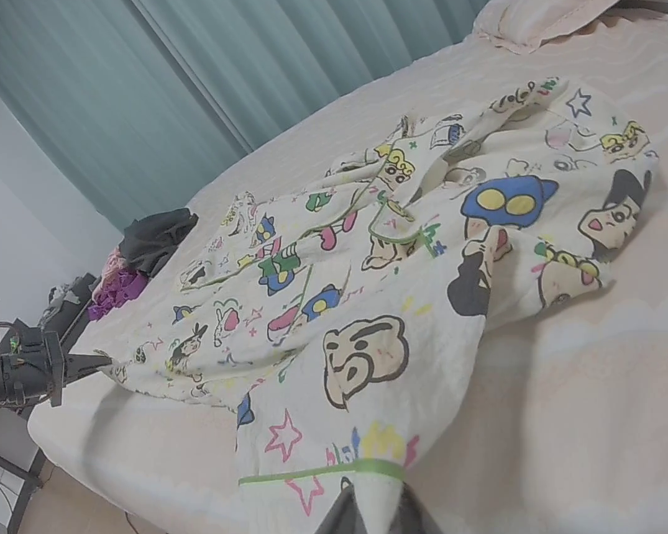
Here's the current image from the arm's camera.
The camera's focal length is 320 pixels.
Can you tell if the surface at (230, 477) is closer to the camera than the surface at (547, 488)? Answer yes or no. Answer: no
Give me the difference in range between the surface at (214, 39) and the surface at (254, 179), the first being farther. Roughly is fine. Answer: 0.62 m
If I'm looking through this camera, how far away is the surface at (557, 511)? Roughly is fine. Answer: 0.07 m
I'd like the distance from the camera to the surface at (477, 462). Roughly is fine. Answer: 0.10 m
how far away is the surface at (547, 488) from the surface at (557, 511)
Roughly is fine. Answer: 0.01 m
